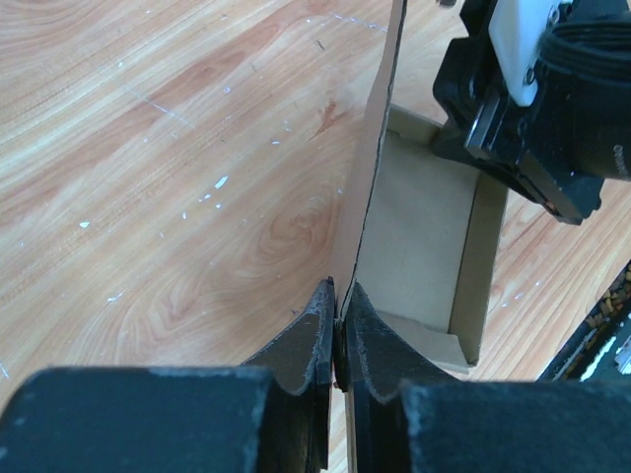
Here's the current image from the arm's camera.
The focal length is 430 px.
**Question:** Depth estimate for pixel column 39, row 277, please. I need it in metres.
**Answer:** The camera is separated from pixel column 39, row 277 by 0.21 m.

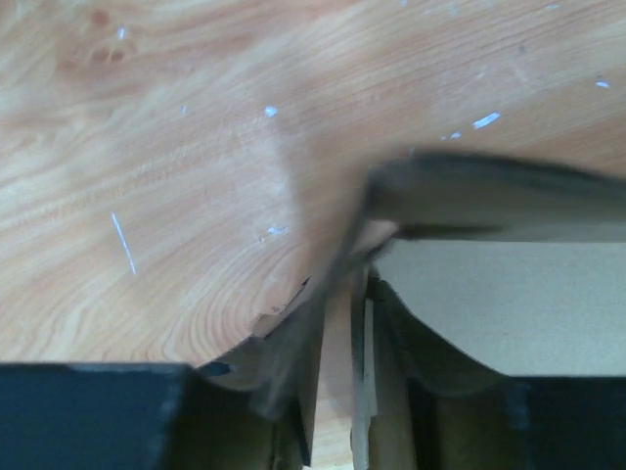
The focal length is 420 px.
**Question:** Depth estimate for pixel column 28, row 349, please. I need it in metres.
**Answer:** The camera is separated from pixel column 28, row 349 by 0.17 m.

